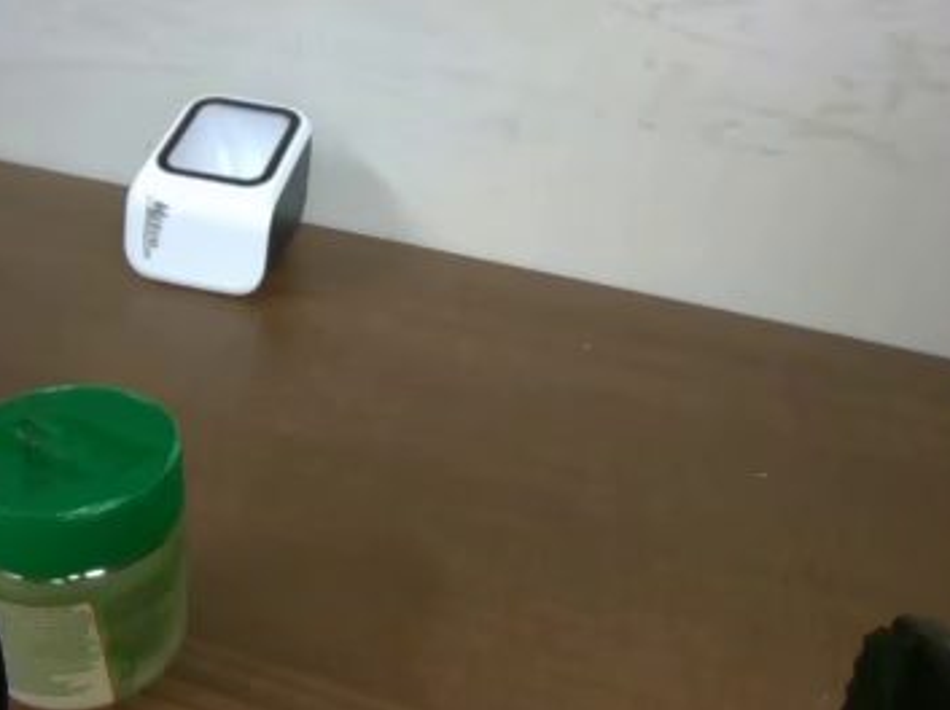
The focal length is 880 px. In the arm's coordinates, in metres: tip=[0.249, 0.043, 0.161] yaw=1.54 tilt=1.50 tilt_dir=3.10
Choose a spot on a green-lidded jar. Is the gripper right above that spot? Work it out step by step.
Green-lidded jar: at (65, 455)
Where the gripper would land: below the picture
Gap right in the picture ≈ -0.094 m
Gap up in the picture ≈ 0.143 m
Picture right, in the arm's axes = (cos(yaw), sin(yaw)) = (cos(1.54), sin(1.54)) = (0.031, 1.000)
Picture up, in the arm's axes = (-sin(yaw), cos(yaw)) = (-1.000, 0.031)
Move = gap right · picture right + gap up · picture up = -0.094 · (0.031, 1.000) + 0.143 · (-1.000, 0.031) = (-0.146, -0.090) m
New position = tip + move = (0.249, 0.043) + (-0.146, -0.090) = (0.103, -0.047) m
Length of the move = √((-0.146)² + (-0.090)²) = 0.172 m
Lined up (within 0.02 m)? 0.172 ≥ 0.02, so no
